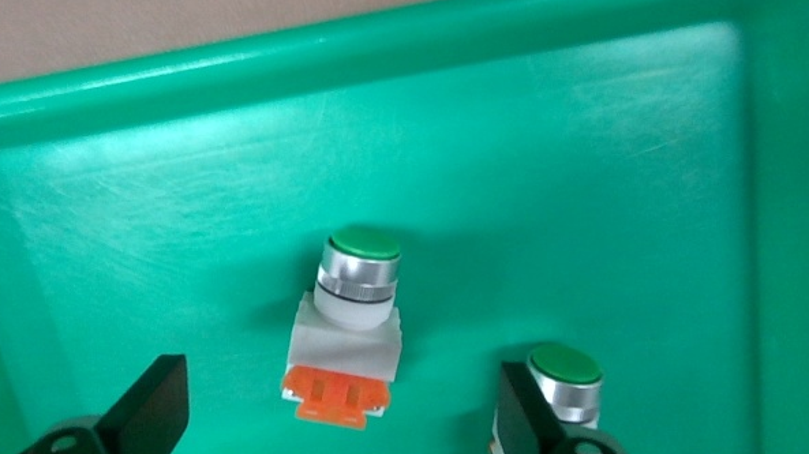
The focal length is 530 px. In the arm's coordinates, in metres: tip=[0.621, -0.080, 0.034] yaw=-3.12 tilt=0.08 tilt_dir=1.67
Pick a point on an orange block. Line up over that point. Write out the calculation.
Orange block: at (337, 394)
Going straight down, the gripper lands at: (345, 374)
Gap right in the picture ≈ -0.002 m
Gap up in the picture ≈ -0.008 m
Picture right, in the arm's axes = (cos(yaw), sin(yaw)) = (cos(-3.12), sin(-3.12)) = (-1.000, -0.022)
Picture up, in the arm's axes = (-sin(yaw), cos(yaw)) = (0.022, -1.000)
Move = gap right · picture right + gap up · picture up = -0.002 · (-1.000, -0.022) + (-0.008) · (0.022, -1.000) = (0.002, 0.008) m
Goal = tip + move = (0.621, -0.080) + (0.002, 0.008) = (0.623, -0.072) m
Length of the move = √(0.002² + 0.008²) = 0.008 m
Lined up before the move (within 0.02 m)? 0.008 < 0.02, so yes
